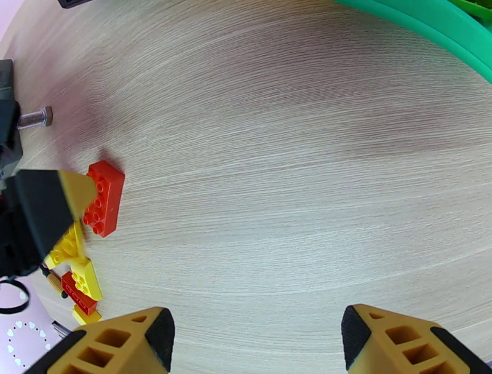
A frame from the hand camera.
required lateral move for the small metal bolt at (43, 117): Left.
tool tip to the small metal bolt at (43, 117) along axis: 16 cm.
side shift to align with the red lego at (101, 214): Left: 14 cm.
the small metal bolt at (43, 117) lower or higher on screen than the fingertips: Higher.
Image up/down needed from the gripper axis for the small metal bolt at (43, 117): Up.
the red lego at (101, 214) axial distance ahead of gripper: 11 cm.
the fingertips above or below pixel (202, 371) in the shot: Above.
